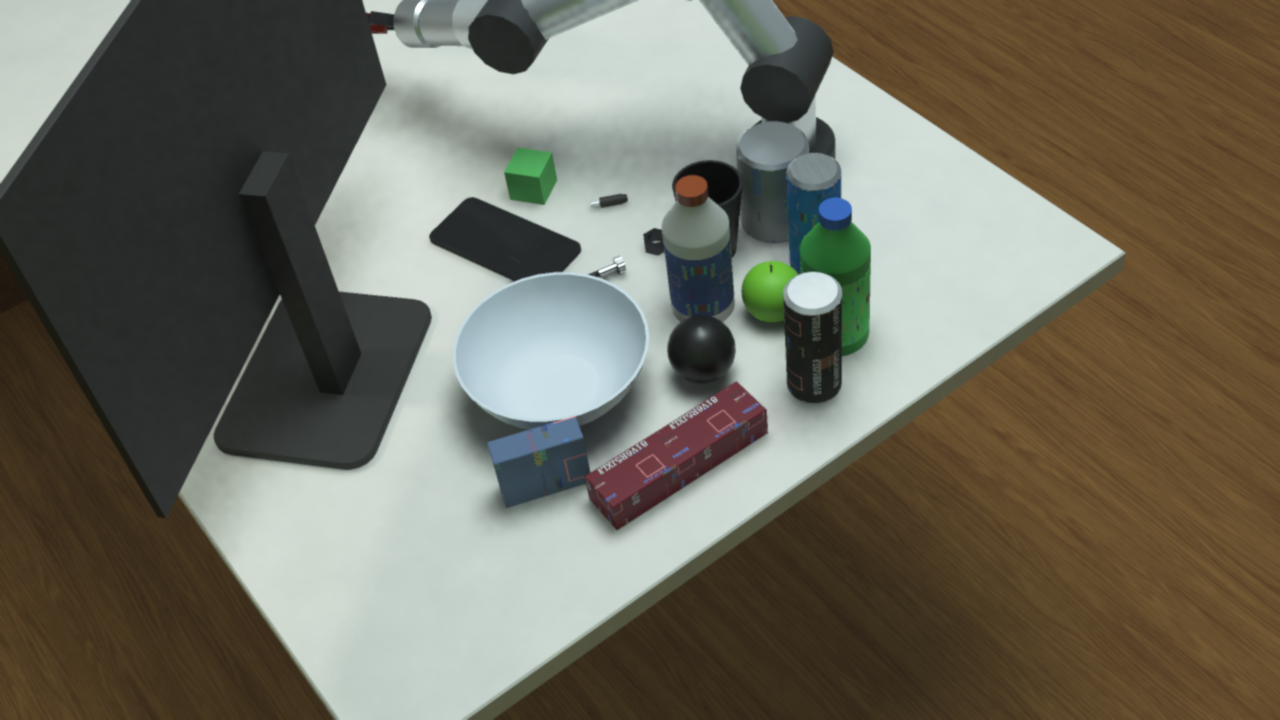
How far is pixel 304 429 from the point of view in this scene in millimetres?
1477

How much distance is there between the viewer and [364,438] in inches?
57.54

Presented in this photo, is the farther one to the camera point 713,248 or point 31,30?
point 31,30

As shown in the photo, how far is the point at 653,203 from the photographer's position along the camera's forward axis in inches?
65.02

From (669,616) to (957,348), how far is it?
817 mm

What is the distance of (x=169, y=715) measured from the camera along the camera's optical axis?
2124mm

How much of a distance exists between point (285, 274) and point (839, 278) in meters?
0.508

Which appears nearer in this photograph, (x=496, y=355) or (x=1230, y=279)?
(x=496, y=355)

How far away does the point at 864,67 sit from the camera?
2899 millimetres

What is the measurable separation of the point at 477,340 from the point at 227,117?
1.112 ft

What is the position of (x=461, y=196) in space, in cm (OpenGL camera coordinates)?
(-20.0, 18.3, -169.0)

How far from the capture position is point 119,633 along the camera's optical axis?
2.222m

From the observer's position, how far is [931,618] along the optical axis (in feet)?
6.904

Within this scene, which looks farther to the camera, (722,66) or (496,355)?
(722,66)

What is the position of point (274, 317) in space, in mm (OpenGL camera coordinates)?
(-383, 44, -1581)

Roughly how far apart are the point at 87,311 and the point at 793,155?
0.714 meters

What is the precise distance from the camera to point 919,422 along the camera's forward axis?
2.329m
